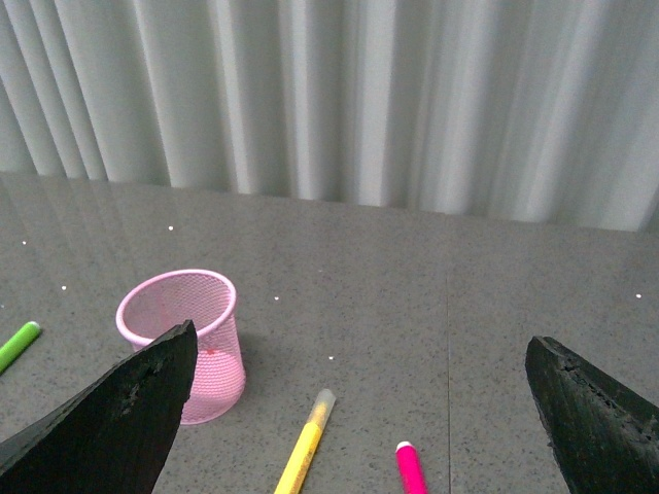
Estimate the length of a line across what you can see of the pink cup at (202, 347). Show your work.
True size ~ 12.4 cm
Opposite edges: (155, 276), (237, 398)
Size in pixels = sqrt((237 - 155)**2 + (398 - 276)**2) = 147 px
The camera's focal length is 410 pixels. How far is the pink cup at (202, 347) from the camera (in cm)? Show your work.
Distance = focal length * true size / size in pixels = 410 * 12.4 / 147 = 34.6 cm
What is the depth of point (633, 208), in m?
0.594
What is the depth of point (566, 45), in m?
0.527
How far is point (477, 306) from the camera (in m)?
0.462
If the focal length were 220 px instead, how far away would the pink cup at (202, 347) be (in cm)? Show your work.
Distance = focal length * true size / size in pixels = 220 * 12.4 / 147 = 18.6 cm
